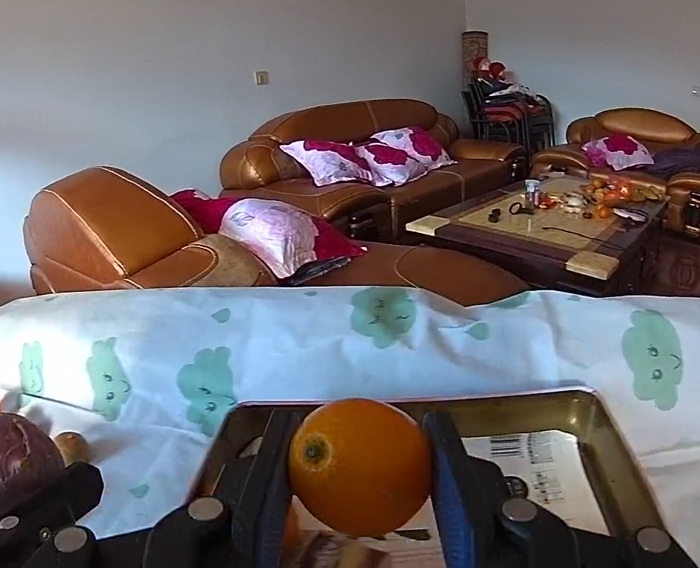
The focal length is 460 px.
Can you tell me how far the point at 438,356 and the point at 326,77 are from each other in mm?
3205

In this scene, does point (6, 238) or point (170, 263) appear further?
point (6, 238)

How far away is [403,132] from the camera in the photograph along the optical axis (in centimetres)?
303.8

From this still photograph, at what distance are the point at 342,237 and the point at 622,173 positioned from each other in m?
2.294

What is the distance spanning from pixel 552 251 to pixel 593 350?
4.118 feet

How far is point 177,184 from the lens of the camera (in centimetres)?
248.5

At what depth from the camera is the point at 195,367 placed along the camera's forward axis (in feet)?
0.954

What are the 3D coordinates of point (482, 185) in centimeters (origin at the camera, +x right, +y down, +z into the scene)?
(88.5, -66.6, 294.1)

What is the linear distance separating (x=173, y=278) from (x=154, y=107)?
169.2cm

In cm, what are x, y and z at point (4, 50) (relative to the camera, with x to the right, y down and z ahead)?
(-169.7, -117.2, 155.0)

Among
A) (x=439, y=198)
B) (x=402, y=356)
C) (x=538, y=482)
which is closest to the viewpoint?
(x=538, y=482)

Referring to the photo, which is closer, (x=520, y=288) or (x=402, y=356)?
(x=402, y=356)

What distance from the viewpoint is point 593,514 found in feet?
0.617

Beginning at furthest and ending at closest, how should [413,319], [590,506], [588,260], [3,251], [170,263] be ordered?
[3,251] → [588,260] → [170,263] → [413,319] → [590,506]

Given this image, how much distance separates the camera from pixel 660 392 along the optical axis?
0.735 feet

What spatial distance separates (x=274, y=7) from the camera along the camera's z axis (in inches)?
102.96

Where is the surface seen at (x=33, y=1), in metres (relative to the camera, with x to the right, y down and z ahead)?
(-1.603, -1.460, 1.568)

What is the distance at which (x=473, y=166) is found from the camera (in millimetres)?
3082

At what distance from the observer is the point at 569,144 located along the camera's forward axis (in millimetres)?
3396

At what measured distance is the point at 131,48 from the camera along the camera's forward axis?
2.051m

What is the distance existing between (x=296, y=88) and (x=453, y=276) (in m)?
2.125

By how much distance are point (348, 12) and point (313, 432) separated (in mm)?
3628

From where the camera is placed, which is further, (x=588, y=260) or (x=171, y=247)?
(x=588, y=260)
